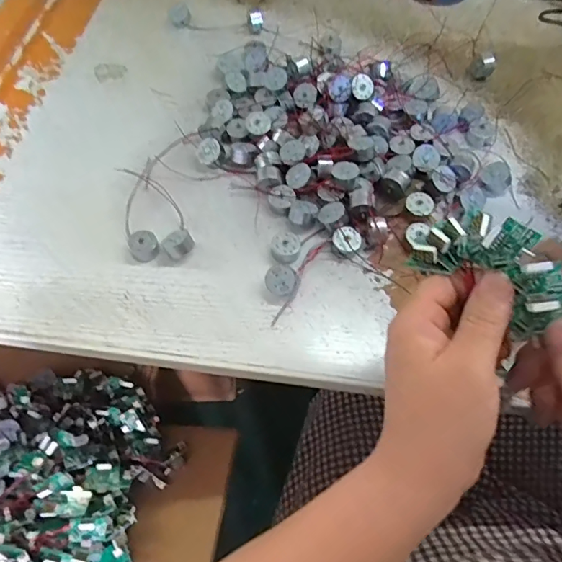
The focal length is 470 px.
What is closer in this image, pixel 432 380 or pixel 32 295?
pixel 432 380

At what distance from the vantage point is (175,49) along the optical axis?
527mm

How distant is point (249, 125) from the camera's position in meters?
0.433

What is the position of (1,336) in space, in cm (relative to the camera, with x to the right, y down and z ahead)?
(-21.5, 4.2, 36.0)

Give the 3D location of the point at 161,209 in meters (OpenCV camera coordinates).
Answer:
(-0.104, -0.062, 0.407)

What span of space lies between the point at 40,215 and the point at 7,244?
0.037 meters

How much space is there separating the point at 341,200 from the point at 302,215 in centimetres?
3.7

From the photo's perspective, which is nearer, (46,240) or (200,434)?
(46,240)

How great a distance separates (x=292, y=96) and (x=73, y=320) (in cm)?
28.6

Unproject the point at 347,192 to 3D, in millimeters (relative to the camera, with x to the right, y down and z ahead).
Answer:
(58, -76, 405)

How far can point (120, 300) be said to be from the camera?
37.4 cm

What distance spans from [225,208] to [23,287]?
178 mm

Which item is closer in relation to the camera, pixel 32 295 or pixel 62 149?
pixel 32 295

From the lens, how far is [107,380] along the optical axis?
50.8 cm

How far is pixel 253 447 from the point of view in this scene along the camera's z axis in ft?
3.183

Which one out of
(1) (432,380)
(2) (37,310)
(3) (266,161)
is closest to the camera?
(1) (432,380)

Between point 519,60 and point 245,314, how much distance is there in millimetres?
420

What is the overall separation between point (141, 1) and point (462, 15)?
38.1 centimetres

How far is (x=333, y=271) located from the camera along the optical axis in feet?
1.256

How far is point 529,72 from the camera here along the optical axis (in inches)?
19.76

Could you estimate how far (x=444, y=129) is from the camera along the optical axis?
0.444 m

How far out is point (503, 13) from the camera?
543mm

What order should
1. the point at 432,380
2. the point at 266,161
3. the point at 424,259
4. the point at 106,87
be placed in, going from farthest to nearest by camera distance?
the point at 106,87 > the point at 266,161 > the point at 424,259 > the point at 432,380
